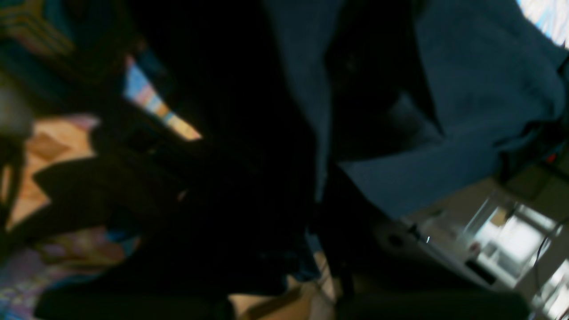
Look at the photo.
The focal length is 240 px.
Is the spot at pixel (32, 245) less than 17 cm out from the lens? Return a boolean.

true

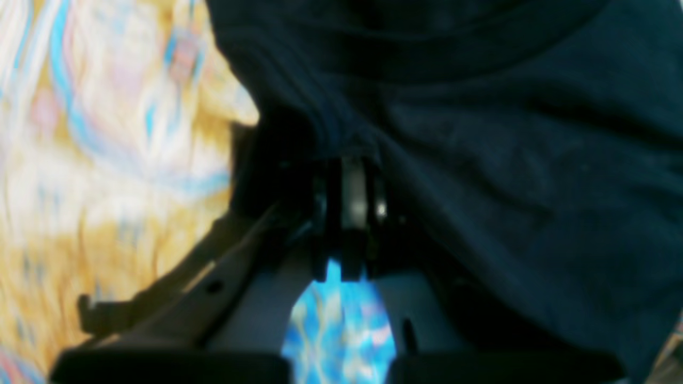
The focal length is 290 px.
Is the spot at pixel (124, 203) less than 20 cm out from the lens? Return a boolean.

true

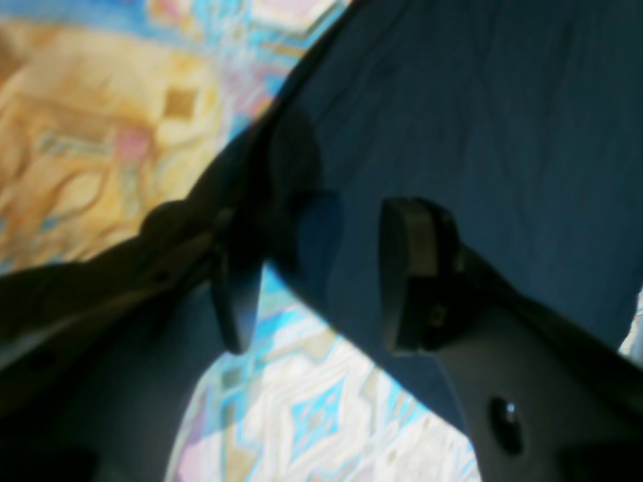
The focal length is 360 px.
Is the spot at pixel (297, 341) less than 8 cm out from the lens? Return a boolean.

false

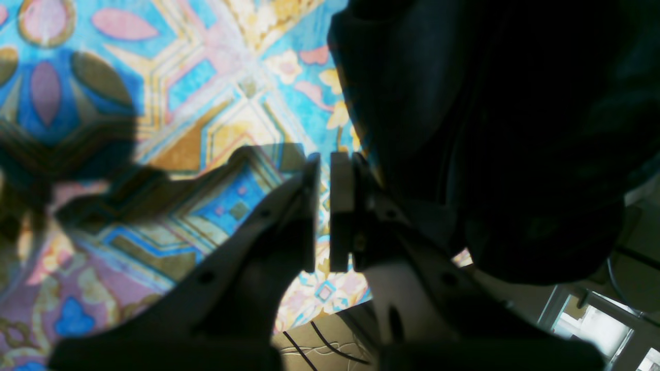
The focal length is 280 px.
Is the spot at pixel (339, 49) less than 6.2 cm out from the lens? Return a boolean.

false

